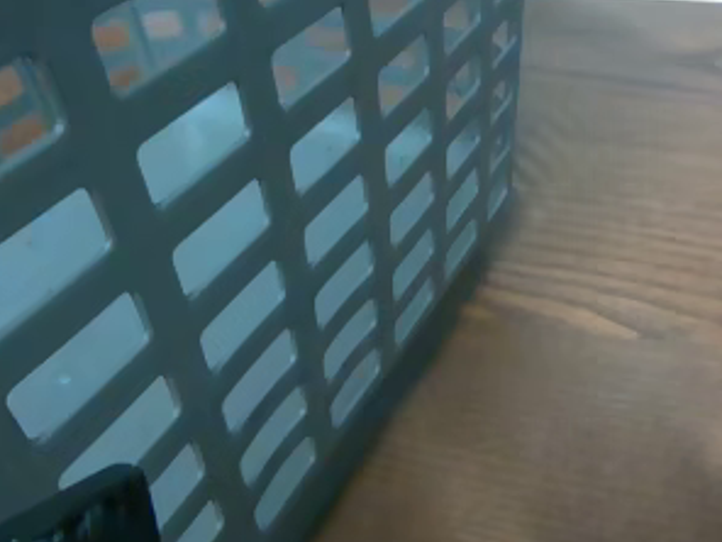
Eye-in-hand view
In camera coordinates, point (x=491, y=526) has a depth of 26.3 cm.
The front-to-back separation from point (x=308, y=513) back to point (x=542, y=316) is 7.0 cm.
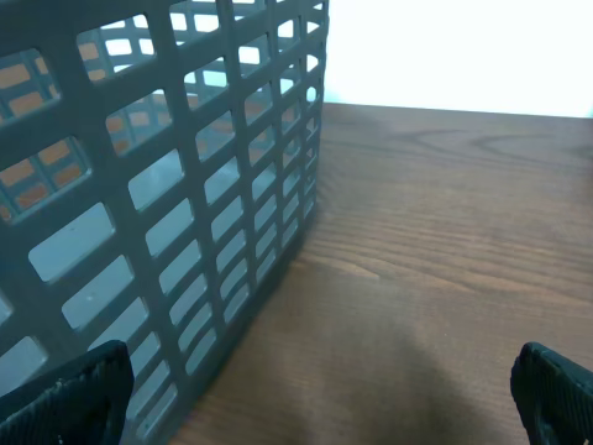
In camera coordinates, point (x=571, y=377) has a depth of 7.2 cm.
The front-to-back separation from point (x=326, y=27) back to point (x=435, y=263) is 8.1 cm.
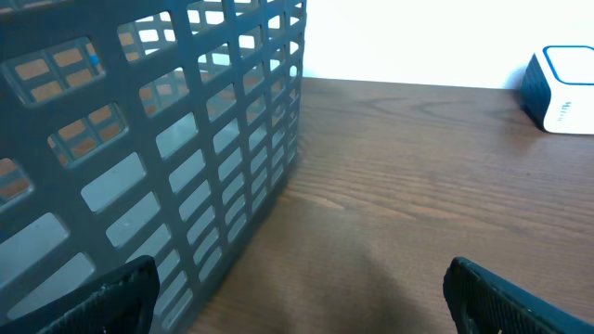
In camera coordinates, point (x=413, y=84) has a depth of 56.0 cm.
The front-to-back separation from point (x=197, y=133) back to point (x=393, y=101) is 35.6 cm.
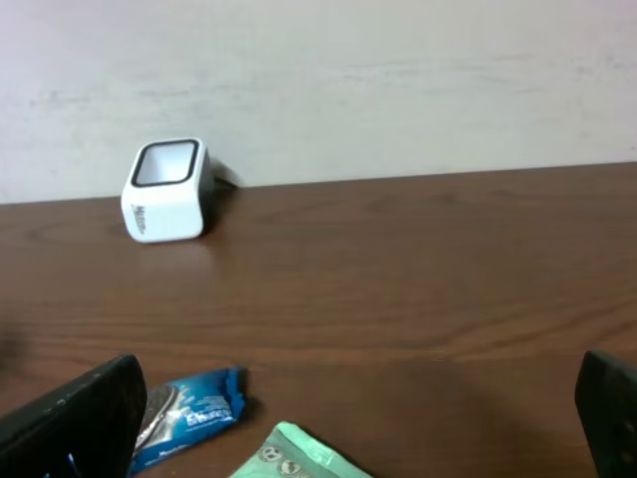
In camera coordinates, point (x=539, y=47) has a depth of 51.5 cm.
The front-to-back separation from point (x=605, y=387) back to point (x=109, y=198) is 58.5 cm.
